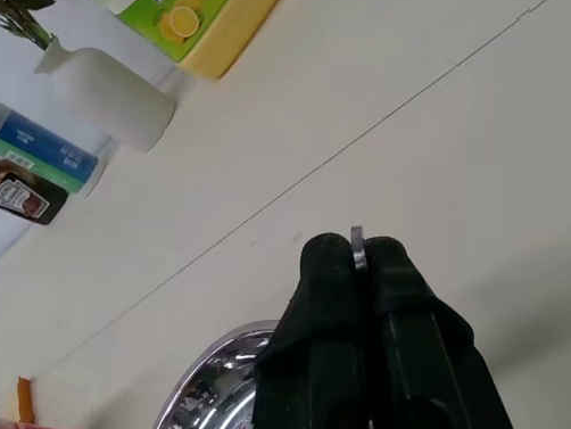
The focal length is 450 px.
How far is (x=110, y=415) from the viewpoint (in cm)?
31.4

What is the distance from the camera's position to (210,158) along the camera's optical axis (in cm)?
40.1

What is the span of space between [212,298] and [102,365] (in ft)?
0.452

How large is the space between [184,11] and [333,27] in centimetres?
15.3

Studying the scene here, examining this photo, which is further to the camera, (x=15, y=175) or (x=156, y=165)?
(x=15, y=175)

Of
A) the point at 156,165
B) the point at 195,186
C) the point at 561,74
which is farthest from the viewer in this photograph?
the point at 156,165

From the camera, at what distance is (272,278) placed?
0.841 feet

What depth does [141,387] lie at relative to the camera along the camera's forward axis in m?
0.304

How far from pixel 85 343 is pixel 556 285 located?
39.0cm

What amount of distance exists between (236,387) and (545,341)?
14.1 centimetres

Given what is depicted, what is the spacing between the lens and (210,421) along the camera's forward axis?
0.223 m

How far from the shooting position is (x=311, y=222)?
0.256 m

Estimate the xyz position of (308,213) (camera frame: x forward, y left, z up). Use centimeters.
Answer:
(26.2, -1.4, 0.1)

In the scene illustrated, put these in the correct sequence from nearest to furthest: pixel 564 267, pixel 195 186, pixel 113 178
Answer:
pixel 564 267, pixel 195 186, pixel 113 178

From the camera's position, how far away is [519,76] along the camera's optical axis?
199 mm

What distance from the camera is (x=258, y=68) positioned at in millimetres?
421

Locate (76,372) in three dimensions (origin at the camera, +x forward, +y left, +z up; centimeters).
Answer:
(39.3, 18.0, -13.7)

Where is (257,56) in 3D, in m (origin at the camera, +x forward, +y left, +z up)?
(0.438, 0.027, 0.153)

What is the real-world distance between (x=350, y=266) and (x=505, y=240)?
0.349 ft

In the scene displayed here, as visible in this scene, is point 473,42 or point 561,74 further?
point 473,42

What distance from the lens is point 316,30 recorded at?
37.6 centimetres

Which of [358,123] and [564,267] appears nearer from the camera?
[564,267]

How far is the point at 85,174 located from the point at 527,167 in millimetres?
596
